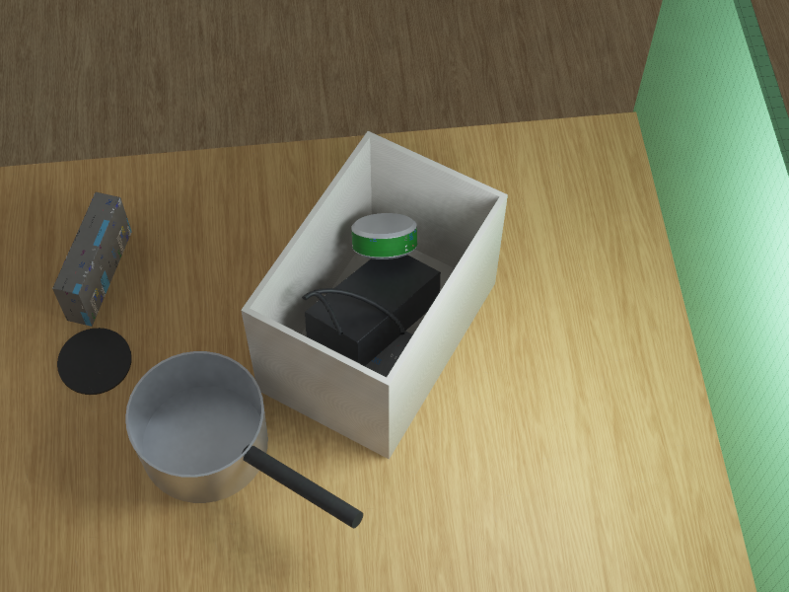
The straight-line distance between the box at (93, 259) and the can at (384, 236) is 39 centimeters.
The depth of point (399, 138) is 192 centimeters.
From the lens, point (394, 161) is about 166 centimeters away.
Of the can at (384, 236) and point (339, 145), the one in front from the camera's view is the can at (384, 236).
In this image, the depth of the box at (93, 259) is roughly 171 centimeters.
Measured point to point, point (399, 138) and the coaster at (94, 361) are 55 centimeters apart.
